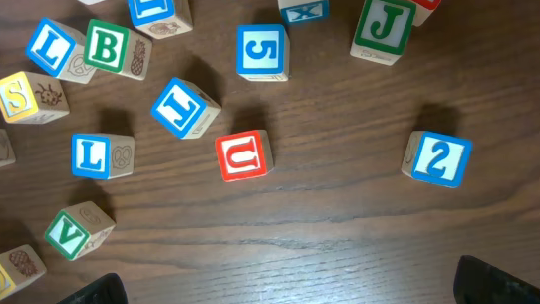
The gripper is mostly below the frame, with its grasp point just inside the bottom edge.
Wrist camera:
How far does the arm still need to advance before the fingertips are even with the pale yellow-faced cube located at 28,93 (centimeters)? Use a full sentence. The along-axis distance from the fingertips to the pale yellow-faced cube located at 28,93 works out to 15.9 centimeters.
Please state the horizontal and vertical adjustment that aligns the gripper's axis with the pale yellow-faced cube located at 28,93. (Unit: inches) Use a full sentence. Aligning the claw with the pale yellow-faced cube located at 28,93 in the end effector's frame takes 7.1 inches to the left and 1.2 inches up.
